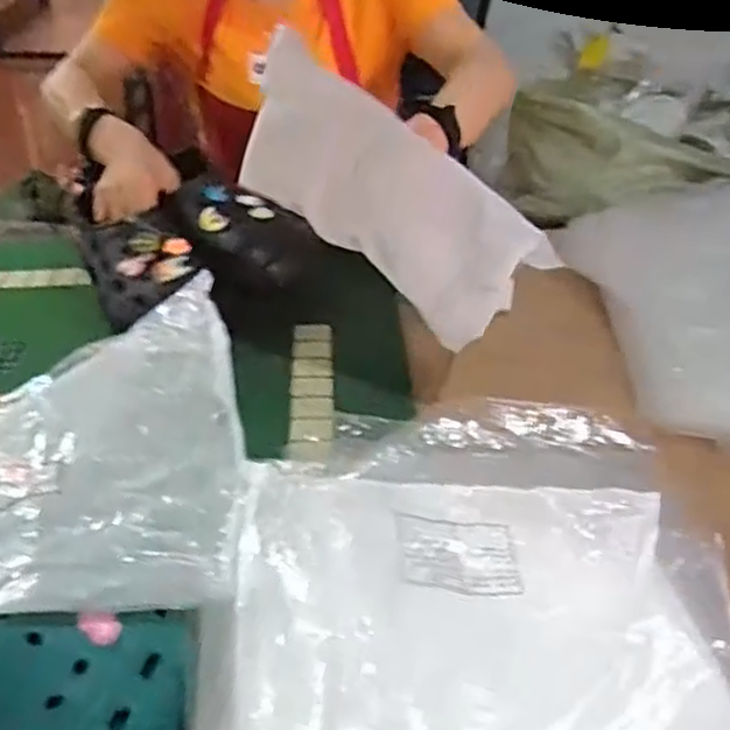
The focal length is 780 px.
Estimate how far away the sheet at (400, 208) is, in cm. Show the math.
Endpoints: (273, 34), (563, 264)
Physical size ≈ 32.7 cm
Size in the image = √((563 - 273)² + (264 - 34)²) = 370 px
Depth = focal length × physical size / size in the image = 780 × 32.7 / 370 = 68.9 cm
